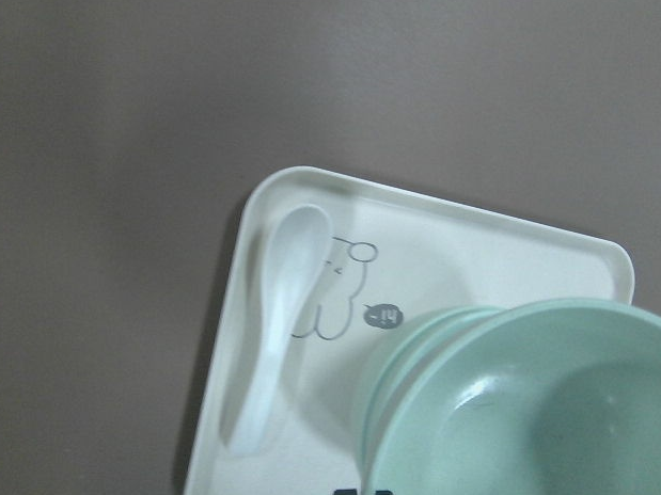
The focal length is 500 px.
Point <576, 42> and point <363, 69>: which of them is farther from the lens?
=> point <576, 42>
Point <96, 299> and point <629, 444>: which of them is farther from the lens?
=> point <96, 299>
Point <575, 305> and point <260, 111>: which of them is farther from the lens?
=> point <260, 111>
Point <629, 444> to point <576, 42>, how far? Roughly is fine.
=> 278 millimetres
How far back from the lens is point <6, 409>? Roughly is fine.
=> 241 millimetres
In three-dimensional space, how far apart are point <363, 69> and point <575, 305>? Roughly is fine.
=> 180 millimetres
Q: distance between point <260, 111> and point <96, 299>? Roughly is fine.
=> 132 millimetres
